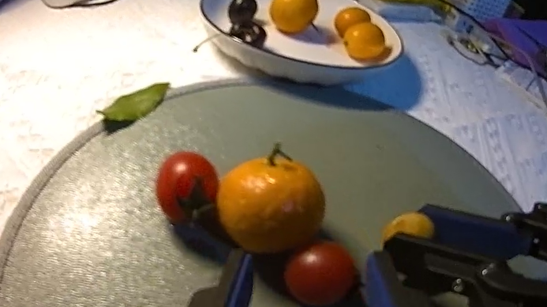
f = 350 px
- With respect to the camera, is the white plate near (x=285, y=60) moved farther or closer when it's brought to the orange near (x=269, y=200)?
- Closer
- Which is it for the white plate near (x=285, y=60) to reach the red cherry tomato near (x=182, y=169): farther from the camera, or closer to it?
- Closer
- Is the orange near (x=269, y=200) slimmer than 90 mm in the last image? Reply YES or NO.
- YES
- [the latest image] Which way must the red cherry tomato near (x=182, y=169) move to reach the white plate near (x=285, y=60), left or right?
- Right
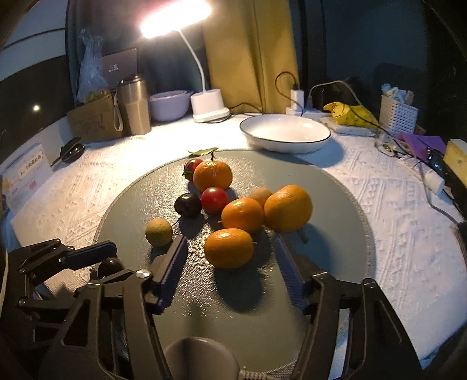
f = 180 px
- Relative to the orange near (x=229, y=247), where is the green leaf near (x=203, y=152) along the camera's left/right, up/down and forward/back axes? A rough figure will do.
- Left: 47 mm, up: 107 mm, forward: 185 mm
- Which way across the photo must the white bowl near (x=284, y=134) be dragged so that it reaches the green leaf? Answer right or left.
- Left
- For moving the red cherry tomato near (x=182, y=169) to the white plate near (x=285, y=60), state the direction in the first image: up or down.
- Up
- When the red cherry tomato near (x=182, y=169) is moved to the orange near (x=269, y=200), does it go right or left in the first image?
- Right
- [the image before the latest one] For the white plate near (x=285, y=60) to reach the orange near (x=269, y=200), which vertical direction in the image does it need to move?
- Down
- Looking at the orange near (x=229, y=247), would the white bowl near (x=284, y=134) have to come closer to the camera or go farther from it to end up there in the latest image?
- Closer
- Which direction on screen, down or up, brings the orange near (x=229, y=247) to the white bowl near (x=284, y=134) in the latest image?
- Up
